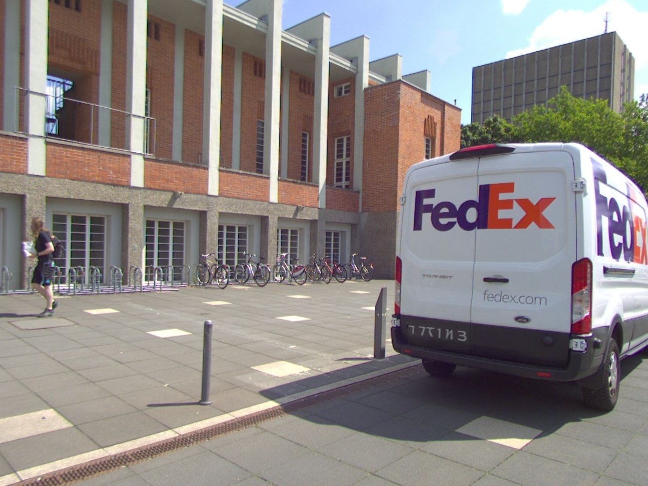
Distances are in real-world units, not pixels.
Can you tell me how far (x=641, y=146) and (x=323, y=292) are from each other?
55.7 m

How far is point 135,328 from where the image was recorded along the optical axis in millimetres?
8182

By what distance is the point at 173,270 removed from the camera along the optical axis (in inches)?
676

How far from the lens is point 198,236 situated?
685 inches

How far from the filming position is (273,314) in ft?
34.1

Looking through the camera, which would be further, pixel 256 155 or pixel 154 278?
pixel 256 155

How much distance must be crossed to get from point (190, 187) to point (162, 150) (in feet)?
9.80

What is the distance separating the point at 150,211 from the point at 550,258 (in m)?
14.0

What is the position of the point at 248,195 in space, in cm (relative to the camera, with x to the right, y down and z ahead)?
(-295, -176, 1847)

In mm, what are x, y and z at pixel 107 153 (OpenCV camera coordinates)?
(-6646, -2625, 14409)

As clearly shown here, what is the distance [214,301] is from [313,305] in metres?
2.51

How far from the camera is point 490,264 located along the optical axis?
15.5 feet

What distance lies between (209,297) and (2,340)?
20.5 feet

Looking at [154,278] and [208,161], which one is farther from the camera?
[208,161]

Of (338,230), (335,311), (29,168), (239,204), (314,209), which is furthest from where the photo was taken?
(338,230)

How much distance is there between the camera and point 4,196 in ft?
41.9

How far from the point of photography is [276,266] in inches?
731

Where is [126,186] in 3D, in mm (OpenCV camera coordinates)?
(-6258, -1730, 14875)

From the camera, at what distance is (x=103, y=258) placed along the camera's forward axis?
1519 cm

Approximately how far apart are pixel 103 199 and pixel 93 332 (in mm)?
7747

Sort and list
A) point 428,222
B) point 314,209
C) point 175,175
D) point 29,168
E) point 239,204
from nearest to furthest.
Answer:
1. point 428,222
2. point 29,168
3. point 175,175
4. point 239,204
5. point 314,209

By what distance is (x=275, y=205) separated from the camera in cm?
1957
